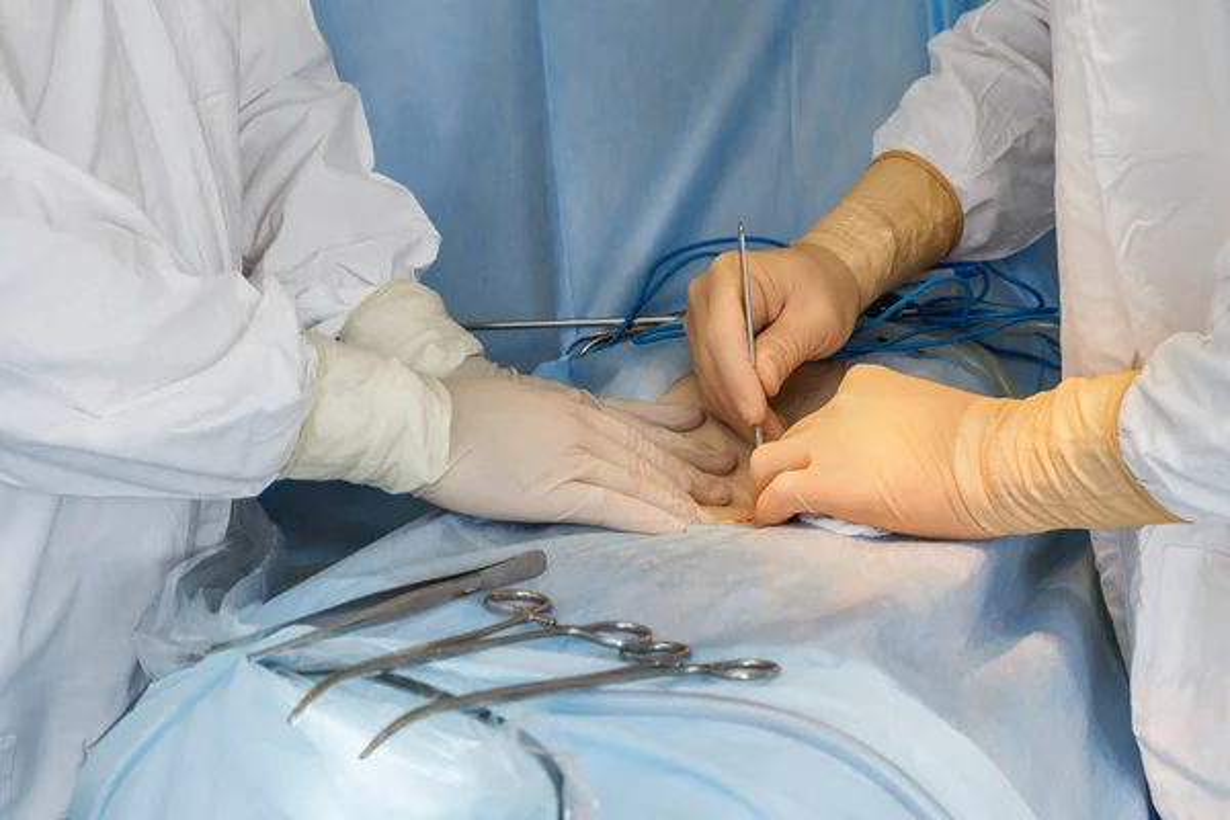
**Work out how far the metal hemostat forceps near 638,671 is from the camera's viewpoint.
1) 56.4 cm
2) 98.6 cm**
2

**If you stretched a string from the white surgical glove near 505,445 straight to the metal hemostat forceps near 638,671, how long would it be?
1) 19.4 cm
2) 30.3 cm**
2

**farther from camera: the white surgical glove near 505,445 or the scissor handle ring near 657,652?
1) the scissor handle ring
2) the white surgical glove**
2

